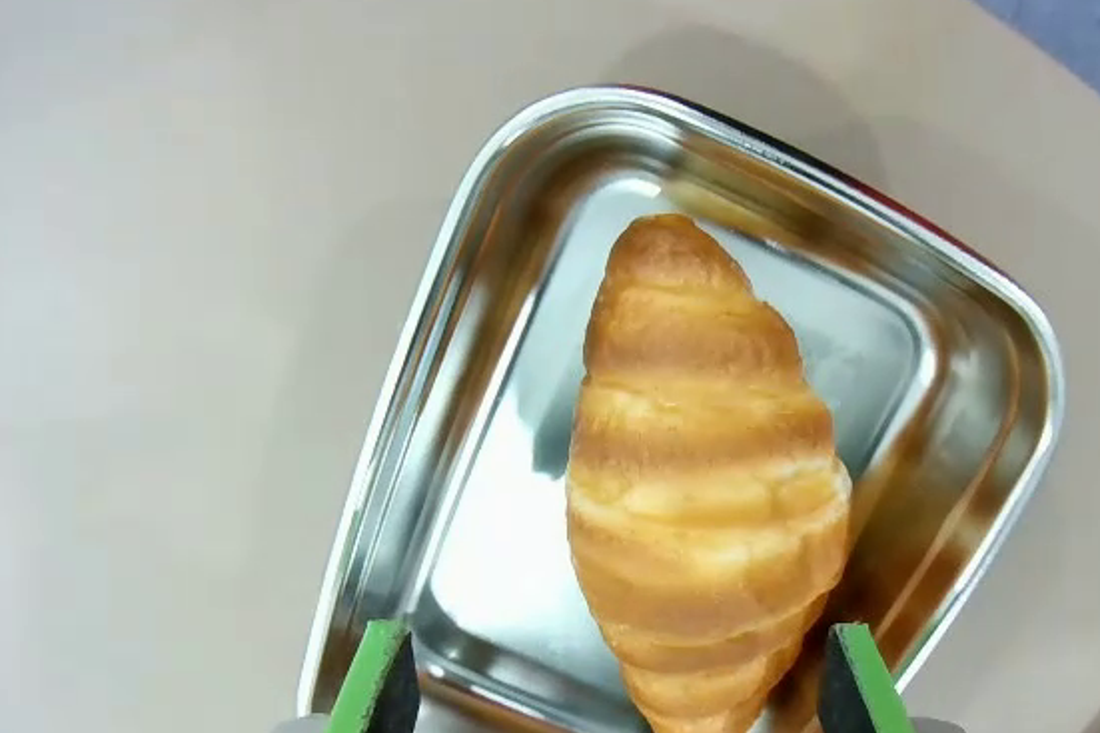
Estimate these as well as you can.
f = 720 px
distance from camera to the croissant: 15 cm
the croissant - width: 6 cm
